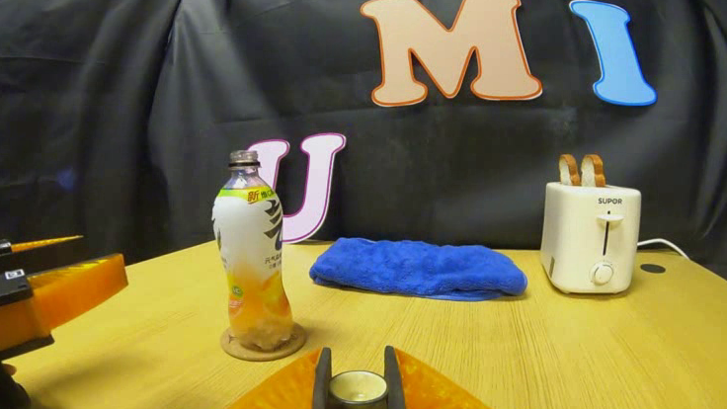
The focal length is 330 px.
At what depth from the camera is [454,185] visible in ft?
2.26

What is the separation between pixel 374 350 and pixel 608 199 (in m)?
0.36

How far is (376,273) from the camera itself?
480mm

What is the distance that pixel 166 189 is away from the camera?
37.53 inches

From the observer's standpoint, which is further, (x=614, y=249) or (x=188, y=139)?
(x=188, y=139)

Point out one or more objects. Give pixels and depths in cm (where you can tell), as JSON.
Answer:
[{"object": "white toaster", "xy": [593, 233], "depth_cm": 34.1}, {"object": "bottle", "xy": [251, 258], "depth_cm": 25.5}, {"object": "wooden table", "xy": [614, 356]}, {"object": "folded blue towel", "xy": [416, 268], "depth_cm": 47.9}]

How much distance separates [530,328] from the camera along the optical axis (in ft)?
0.98

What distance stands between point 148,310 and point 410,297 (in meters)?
0.38

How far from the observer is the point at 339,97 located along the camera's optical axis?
0.75m

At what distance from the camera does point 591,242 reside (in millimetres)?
343

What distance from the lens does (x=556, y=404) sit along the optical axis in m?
0.16

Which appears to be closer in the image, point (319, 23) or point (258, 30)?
point (319, 23)

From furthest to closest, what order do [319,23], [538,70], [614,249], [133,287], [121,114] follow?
[121,114] → [319,23] → [538,70] → [133,287] → [614,249]

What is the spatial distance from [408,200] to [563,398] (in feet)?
1.98

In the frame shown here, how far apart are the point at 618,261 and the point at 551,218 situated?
6.22 inches

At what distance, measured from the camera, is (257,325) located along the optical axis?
0.871 ft

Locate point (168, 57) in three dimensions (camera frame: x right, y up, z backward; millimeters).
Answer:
(-723, 634, -887)

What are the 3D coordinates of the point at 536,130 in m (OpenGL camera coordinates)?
(0.372, 0.183, -0.586)
